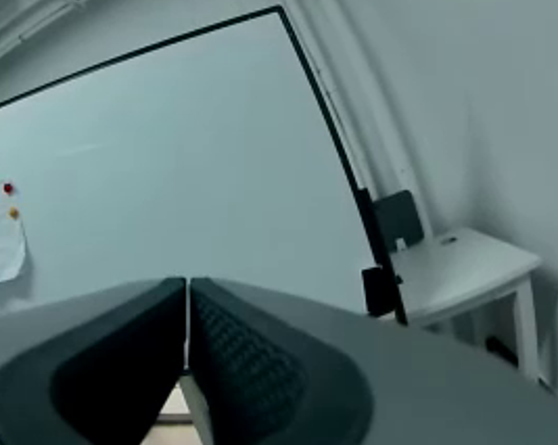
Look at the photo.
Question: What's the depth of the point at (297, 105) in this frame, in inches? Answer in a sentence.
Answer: I'd estimate 31.8 inches.

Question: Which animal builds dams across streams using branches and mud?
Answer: The beaver

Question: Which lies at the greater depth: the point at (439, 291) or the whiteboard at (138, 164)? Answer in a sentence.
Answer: I'd go with the point at (439, 291).

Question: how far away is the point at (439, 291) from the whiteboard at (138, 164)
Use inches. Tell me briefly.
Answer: ~38.2 inches

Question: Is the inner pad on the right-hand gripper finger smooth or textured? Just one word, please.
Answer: Textured

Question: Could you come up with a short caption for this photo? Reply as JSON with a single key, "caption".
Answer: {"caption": "A gripper's view of a blank whiteboard beside a small white table"}

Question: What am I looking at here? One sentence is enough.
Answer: It's a tilted view past two dark gripper fingers toward a black-framed whiteboard, with a white table and a dark chair back against a pale wall on the right.

